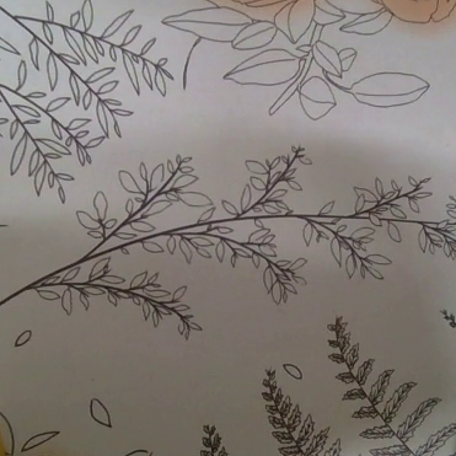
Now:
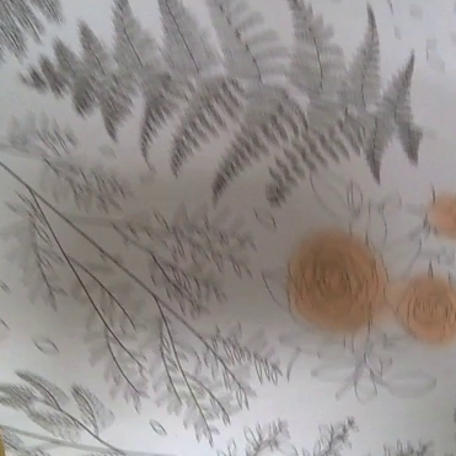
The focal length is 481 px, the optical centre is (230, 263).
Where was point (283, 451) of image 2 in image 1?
[189, 203]
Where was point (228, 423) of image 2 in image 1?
[87, 162]
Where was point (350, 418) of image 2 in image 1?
[297, 146]
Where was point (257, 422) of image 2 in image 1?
[140, 161]
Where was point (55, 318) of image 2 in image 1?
out of view
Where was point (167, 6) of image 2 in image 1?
out of view
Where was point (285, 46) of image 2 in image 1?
out of view
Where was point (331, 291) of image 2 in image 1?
out of view
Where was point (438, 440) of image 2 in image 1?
[437, 173]
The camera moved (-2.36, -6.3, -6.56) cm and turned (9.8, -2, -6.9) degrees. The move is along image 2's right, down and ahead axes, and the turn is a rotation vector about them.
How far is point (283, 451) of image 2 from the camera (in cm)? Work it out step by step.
Same point in image 1: (189, 203)
Lens distortion: small
With the camera's turn undone = (189, 203) rotated by (-9.8, 2, 6.9) degrees = (209, 282)
Disparity in y = 282 - 451 = -169 px
Pixels from centre = 282 - 263 = 19 px
Depth = (focal length * move down - pixels from centre * move ahead) / disparity = (481 * (-6.3) - 19 * (-6.56)) / (-169) = (-3030.3 - (-124.64)) / (-169) = -2905.66 / (-169) = 17.2 cm
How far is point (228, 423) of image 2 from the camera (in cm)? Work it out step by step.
Same point in image 1: (87, 162)
Lens distortion: small
With the camera's turn undone = (87, 162) rotated by (-9.8, 2, 6.9) degrees = (116, 231)
Disparity in y = 231 - 423 = -192 px
Pixels from centre = 231 - 263 = -32 px
Depth = (focal length * move down - pixels from centre * move ahead) / disparity = (481 * (-6.3) - (-32) * (-6.56)) / (-192) = (-3030.3 - 209.92) / (-192) = -3240.22 / (-192) = 16.9 cm
